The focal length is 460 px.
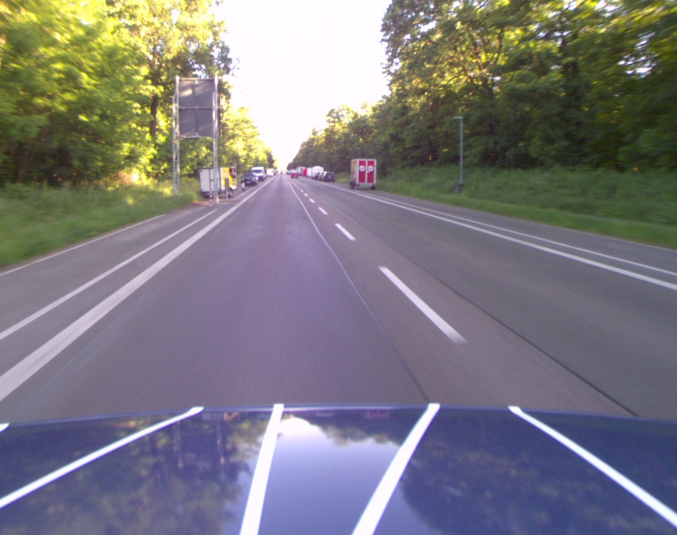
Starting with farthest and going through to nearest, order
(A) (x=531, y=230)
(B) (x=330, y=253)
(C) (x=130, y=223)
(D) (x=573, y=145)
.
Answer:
(D) (x=573, y=145)
(C) (x=130, y=223)
(A) (x=531, y=230)
(B) (x=330, y=253)

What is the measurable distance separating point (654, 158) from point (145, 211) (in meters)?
22.1

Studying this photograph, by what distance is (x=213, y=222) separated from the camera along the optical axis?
15.0 metres

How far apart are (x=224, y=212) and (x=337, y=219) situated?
5918 millimetres

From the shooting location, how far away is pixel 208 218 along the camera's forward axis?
16400 mm

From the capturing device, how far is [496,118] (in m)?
40.2

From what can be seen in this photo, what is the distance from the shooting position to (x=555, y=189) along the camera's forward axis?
22.5m

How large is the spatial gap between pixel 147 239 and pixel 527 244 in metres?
9.15

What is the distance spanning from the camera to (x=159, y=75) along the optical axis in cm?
3644

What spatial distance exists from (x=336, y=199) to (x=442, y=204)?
5388mm

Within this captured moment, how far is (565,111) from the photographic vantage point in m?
29.2

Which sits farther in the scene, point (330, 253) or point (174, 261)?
point (330, 253)

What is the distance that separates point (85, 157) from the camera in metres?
21.3

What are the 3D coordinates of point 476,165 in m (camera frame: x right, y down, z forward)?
(10.71, -8.27, 37.16)

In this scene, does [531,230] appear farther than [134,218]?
No

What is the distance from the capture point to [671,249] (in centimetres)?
1087

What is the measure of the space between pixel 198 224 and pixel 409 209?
8.94m

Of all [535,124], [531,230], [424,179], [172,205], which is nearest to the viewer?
[531,230]

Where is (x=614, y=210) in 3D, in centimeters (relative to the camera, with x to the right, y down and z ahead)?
(972, -221, 1784)

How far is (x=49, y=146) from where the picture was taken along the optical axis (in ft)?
63.7

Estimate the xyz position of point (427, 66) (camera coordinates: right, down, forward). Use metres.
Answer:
(7.16, -16.41, 36.38)

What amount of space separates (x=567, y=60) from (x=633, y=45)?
314 inches

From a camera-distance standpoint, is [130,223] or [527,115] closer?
[130,223]
